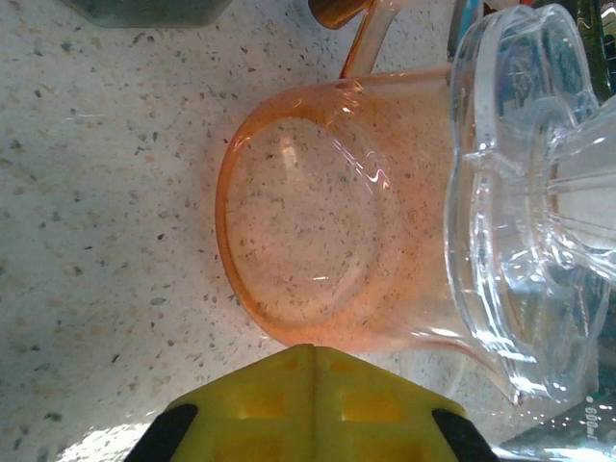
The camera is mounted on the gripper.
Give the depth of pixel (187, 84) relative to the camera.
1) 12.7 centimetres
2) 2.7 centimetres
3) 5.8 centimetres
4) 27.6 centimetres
1
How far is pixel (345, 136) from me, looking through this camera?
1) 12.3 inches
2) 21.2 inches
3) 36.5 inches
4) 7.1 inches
4
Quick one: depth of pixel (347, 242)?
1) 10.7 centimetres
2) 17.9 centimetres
2
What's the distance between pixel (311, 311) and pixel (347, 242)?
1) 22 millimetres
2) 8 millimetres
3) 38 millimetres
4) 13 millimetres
3
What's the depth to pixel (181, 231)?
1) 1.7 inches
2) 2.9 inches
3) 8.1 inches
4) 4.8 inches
4
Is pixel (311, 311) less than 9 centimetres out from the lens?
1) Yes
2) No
2
